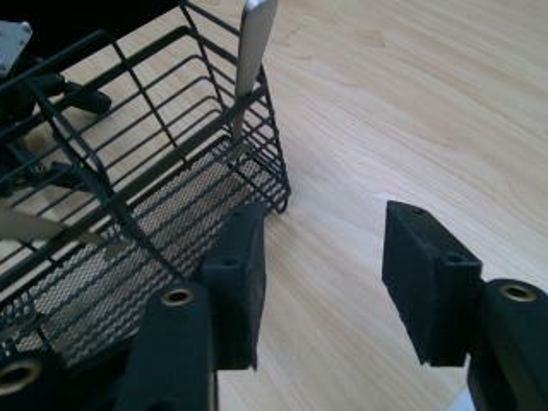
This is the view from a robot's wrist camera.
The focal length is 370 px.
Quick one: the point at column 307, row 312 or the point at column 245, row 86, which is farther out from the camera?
The point at column 307, row 312 is deeper.
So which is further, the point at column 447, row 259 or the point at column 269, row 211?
The point at column 269, row 211, it's more distant.
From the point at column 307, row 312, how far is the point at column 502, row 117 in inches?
About 9.1 in apart.
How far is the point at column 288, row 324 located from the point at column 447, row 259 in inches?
7.4 in
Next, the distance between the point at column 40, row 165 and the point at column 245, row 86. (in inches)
The distance is about 9.0 in.
